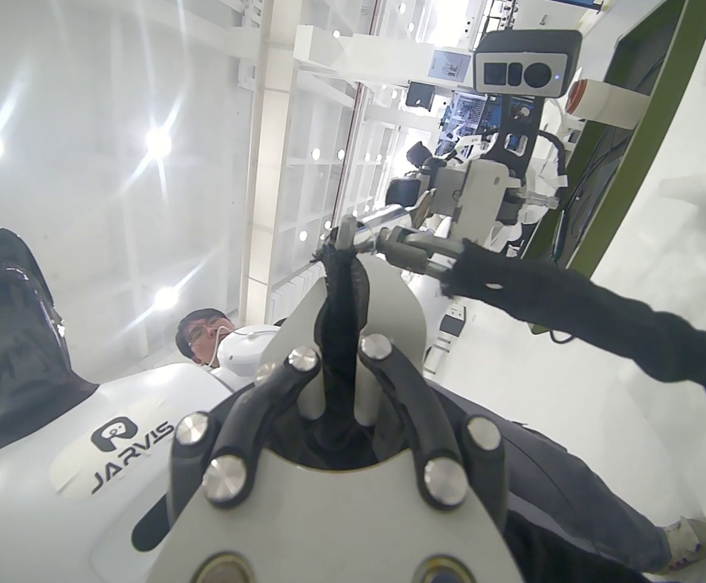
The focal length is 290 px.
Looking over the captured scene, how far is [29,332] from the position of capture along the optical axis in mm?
308

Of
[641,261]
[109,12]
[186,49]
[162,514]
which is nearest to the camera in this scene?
[162,514]

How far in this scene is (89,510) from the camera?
0.611ft

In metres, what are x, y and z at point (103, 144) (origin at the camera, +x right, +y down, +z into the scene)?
(-2.922, -1.714, 3.092)

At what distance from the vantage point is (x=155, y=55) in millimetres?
3246

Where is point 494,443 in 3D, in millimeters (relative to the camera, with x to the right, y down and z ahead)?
(32, 34, 67)

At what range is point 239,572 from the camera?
0.04 meters

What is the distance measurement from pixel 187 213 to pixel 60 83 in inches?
80.06

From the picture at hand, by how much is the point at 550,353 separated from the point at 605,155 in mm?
1913

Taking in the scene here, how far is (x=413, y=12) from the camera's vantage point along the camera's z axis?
592.4cm

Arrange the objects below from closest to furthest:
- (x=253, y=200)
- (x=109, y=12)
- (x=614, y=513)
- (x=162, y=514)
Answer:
(x=162, y=514) → (x=614, y=513) → (x=109, y=12) → (x=253, y=200)

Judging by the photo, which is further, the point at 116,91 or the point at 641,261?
the point at 116,91

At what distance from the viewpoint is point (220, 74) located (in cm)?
405.6

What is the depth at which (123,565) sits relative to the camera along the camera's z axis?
18.3 cm

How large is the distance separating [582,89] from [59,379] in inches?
41.10

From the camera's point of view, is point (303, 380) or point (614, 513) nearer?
point (303, 380)

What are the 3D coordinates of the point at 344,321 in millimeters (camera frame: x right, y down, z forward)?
(-3, 13, 124)

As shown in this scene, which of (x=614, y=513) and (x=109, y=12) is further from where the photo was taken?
(x=109, y=12)

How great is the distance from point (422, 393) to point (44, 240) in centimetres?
444.2

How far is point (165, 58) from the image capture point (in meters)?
3.35

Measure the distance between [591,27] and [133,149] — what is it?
5954mm

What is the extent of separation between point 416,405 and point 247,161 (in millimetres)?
5774

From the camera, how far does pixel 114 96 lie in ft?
9.95
